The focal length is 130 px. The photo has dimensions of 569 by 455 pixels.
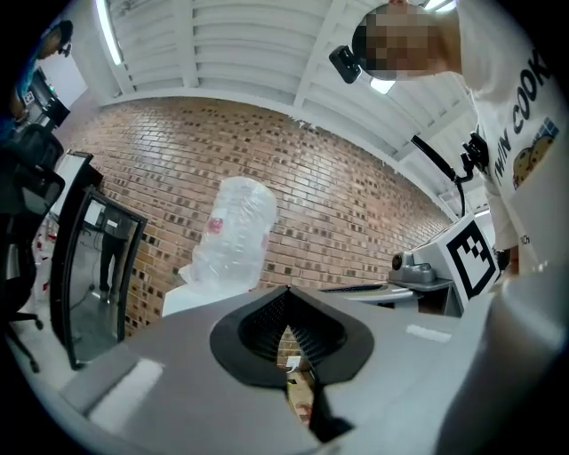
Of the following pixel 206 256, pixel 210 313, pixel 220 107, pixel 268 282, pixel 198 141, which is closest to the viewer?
pixel 210 313

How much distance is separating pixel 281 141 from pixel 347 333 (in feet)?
4.074

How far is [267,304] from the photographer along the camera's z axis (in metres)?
0.078

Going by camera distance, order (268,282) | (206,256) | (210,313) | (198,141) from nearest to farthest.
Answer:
(210,313)
(206,256)
(268,282)
(198,141)

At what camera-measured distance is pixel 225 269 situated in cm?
39.0

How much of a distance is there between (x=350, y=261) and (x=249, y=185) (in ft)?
2.807

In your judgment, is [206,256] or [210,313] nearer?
[210,313]

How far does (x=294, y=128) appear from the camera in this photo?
1.117 meters

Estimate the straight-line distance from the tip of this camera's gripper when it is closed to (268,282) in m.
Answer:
0.705

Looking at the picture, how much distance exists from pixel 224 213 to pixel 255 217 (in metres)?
0.106

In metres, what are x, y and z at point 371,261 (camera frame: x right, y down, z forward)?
(0.684, 0.295, 0.955)

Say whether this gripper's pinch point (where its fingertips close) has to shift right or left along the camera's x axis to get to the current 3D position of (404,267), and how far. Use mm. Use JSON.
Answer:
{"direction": "right", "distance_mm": 124}

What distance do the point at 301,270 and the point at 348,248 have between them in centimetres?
40.2

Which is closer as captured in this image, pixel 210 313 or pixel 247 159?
pixel 210 313

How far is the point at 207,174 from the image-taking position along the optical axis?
2.653 ft

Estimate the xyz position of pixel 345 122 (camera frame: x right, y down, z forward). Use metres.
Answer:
(0.779, -1.360, 1.424)

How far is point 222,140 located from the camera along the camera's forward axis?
90.0 cm

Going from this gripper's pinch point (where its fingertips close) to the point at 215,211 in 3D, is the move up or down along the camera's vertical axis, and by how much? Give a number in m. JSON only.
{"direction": "up", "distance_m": 0.103}

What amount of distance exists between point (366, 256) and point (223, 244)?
1.020 m

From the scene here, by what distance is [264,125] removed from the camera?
40.91 inches

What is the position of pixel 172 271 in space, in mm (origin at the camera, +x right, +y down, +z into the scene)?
(-665, 271, 619)

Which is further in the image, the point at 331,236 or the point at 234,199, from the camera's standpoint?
the point at 331,236

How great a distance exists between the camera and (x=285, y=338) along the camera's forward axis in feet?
2.223

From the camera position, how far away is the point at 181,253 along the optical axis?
0.660 meters

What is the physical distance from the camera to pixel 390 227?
3.633ft

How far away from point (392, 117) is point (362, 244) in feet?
5.606

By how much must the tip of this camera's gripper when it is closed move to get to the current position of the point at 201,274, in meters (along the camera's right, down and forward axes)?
(-0.279, 0.104, 0.264)
